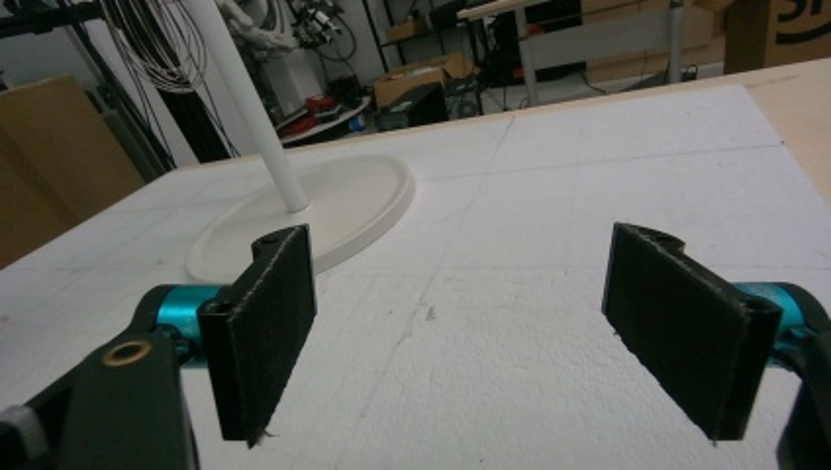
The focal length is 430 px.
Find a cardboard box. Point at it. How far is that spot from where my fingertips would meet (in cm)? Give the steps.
Where the fingertips would meet: at (448, 259), depth ≈ 11.2 cm
Cardboard box: at (445, 67), depth ≈ 248.1 cm
Forward = object depth − fingertip depth = 248.1 − 11.2 = 236.9 cm
Right of the fingertips ≈ 17.2 cm
Down from the fingertips ≈ -98.1 cm
Straight-line distance = √(forward² + right² + down²) = √(236.9² + 17.2² + (-98.1)²) = 257.0 cm
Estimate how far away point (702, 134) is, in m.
0.30
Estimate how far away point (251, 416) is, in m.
0.07
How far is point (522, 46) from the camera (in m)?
1.79
